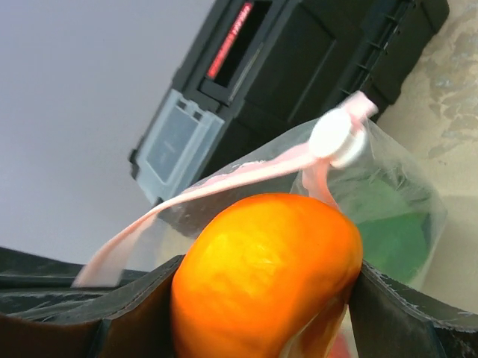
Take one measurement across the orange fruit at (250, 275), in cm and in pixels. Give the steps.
Real size ≈ 6.1 cm
Opposite edges: (175, 275), (357, 275)
Size in the image = 357 - 175 = 182 px
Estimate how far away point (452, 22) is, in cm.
40.7
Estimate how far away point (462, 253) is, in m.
0.327
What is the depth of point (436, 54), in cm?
40.8
